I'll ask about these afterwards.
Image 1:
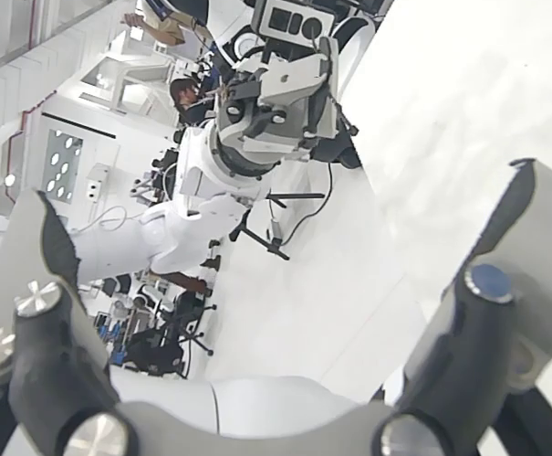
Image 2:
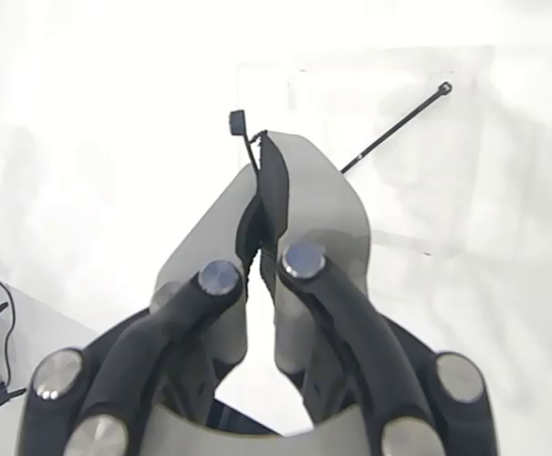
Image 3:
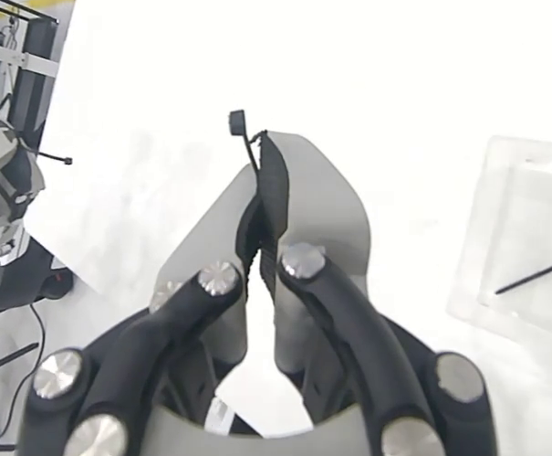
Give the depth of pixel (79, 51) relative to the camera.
about 0.60 meters
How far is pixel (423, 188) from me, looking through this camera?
about 0.26 meters
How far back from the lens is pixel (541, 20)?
about 0.21 meters
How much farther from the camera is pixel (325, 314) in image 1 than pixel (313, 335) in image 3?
1.84 meters
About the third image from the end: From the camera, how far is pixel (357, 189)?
about 1.86 meters
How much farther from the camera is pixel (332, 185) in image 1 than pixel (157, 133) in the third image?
1.69 meters
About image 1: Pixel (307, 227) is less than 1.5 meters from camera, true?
no
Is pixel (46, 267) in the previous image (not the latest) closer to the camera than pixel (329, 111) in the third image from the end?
no
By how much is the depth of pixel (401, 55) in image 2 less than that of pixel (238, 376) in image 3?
0.20 meters
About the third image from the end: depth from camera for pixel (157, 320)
about 3.50 meters
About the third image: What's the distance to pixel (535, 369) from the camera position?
about 0.22 meters
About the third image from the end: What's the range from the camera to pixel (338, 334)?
about 1.76 meters
